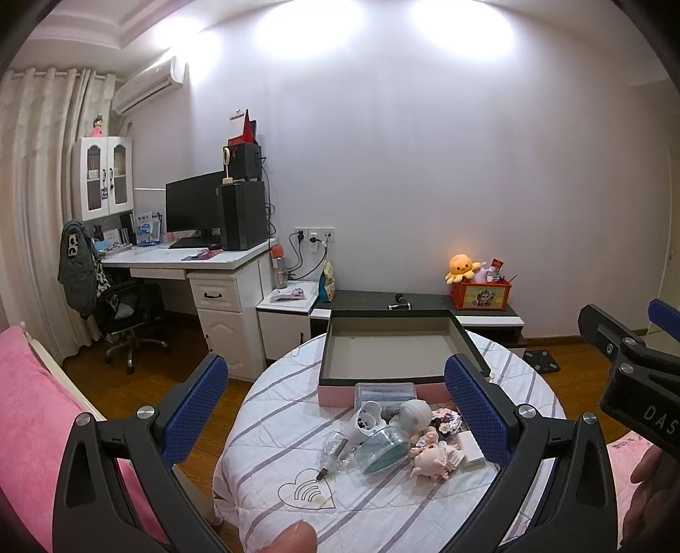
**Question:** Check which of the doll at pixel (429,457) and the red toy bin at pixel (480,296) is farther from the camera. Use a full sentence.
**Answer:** When the doll at pixel (429,457) and the red toy bin at pixel (480,296) are compared by camera distance, the farther is the red toy bin.

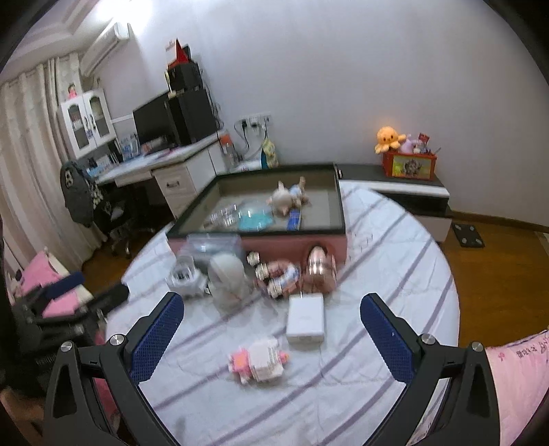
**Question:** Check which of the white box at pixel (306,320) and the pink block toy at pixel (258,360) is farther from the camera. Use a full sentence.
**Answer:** When the white box at pixel (306,320) and the pink block toy at pixel (258,360) are compared by camera distance, the farther is the white box.

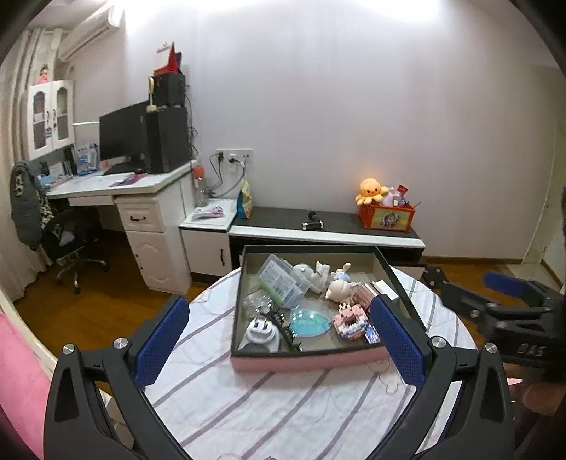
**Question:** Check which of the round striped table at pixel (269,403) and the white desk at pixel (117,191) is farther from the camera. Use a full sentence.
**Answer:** When the round striped table at pixel (269,403) and the white desk at pixel (117,191) are compared by camera distance, the farther is the white desk.

